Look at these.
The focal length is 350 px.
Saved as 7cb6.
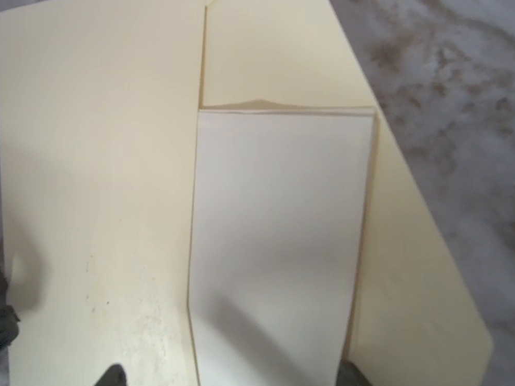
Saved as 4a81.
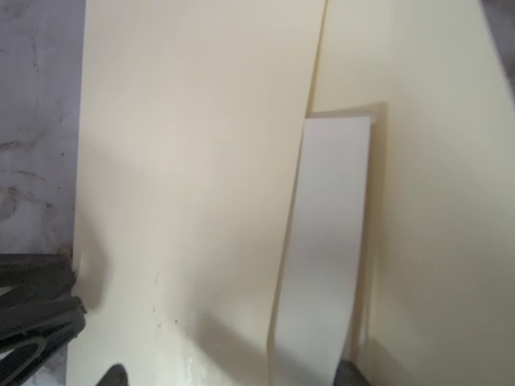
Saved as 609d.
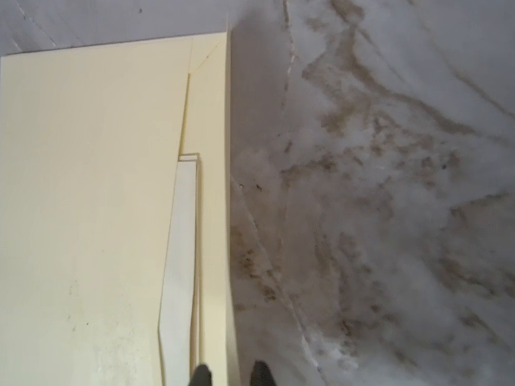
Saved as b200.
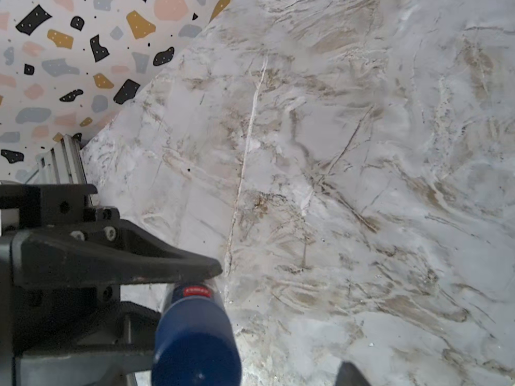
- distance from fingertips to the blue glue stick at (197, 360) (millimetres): 11
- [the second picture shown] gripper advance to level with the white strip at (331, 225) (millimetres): 20
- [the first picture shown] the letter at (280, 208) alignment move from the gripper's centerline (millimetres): right: 17 / up: 32
